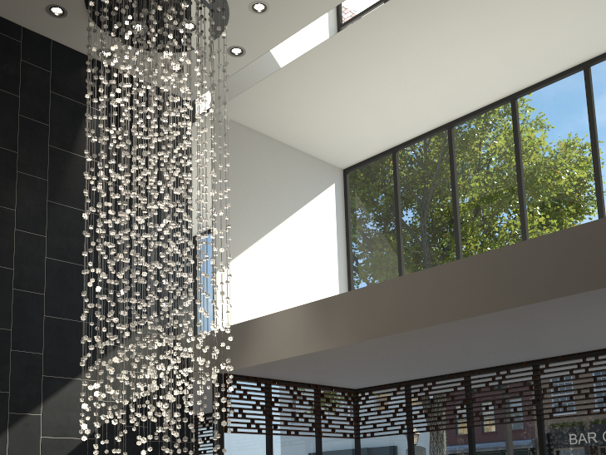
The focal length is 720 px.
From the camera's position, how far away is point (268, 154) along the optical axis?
9.43 metres

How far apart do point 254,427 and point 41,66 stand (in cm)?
424

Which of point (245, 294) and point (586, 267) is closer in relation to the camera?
point (586, 267)

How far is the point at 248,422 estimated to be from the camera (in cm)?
779

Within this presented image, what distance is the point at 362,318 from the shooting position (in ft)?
21.3

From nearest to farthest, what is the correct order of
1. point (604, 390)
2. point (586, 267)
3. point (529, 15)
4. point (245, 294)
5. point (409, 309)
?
point (586, 267) → point (409, 309) → point (604, 390) → point (529, 15) → point (245, 294)

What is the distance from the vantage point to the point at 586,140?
7.93 metres

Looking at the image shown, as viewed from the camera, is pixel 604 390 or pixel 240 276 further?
pixel 240 276

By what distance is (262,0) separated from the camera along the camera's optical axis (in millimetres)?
7167

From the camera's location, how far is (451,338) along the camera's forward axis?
6380 mm

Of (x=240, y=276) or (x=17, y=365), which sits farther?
(x=240, y=276)

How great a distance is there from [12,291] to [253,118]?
12.4ft

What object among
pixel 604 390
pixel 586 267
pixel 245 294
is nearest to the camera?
pixel 586 267

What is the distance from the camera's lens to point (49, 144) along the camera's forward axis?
23.7ft

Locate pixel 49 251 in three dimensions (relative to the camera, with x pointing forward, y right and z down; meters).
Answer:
(6.87, -2.37, 0.24)

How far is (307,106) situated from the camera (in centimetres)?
889

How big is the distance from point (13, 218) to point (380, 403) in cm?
481

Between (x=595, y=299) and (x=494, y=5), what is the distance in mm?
3306

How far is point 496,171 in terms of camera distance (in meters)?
8.64

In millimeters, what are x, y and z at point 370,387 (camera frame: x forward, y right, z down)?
(9060, 871, 2040)

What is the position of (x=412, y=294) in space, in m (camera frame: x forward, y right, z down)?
(6.14, 0.94, 0.57)

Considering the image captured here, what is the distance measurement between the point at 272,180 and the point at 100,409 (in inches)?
150

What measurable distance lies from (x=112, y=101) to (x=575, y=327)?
4.56 m
